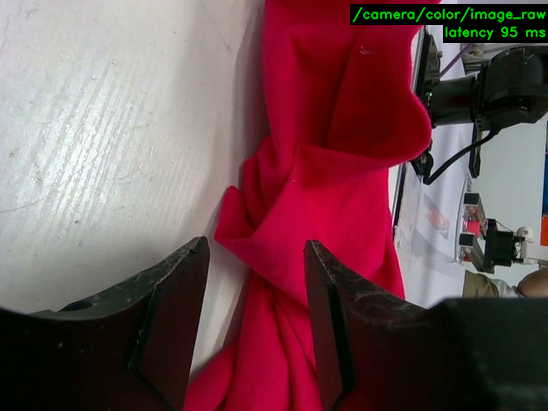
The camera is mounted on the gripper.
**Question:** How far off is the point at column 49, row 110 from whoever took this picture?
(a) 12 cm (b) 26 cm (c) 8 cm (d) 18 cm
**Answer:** a

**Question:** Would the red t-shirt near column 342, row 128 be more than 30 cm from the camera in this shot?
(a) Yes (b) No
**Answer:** b

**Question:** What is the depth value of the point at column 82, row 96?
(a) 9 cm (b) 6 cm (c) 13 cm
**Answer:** c

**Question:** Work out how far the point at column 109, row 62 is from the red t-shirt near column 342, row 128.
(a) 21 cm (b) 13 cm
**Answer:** b

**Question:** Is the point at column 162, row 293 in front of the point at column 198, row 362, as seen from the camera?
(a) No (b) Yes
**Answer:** b

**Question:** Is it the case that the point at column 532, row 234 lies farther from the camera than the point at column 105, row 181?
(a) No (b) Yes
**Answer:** b

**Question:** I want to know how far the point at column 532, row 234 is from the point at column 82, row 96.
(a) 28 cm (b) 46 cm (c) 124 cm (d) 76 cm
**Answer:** c

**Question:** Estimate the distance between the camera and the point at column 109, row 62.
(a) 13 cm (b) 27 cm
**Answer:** a

